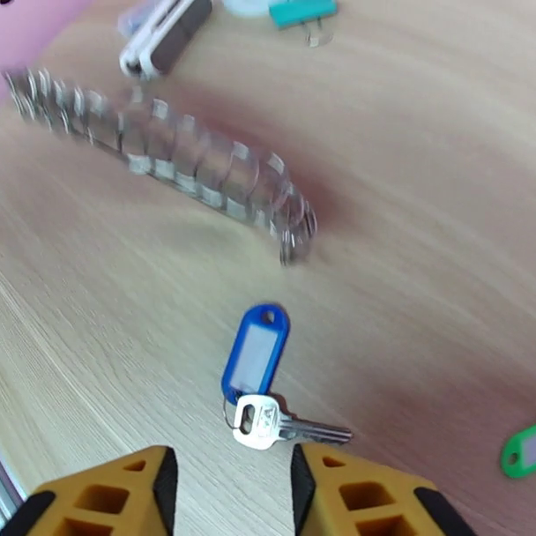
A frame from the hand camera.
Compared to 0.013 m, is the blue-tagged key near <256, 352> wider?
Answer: yep
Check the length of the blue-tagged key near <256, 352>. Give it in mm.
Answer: approximately 45 mm
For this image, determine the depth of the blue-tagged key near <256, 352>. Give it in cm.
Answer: approximately 17 cm
